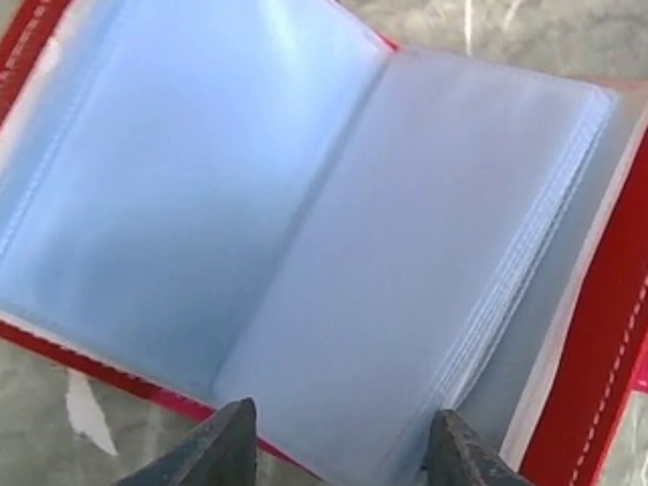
Weighing point (245, 466) against point (132, 390) for camera distance, the nearer is point (245, 466).
The depth at point (455, 146) is 16.7 centimetres.
The real-world distance between point (245, 466) and point (73, 357) is approximately 4.7 centimetres.
Point (73, 357) appears at a camera distance of 16.2 centimetres.
The photo places point (342, 386) at a depth of 15.5 centimetres.
By my estimate, point (17, 212) is 15.4 centimetres from the camera.
In camera coordinates, point (529, 162) has a depth of 15.6 centimetres.
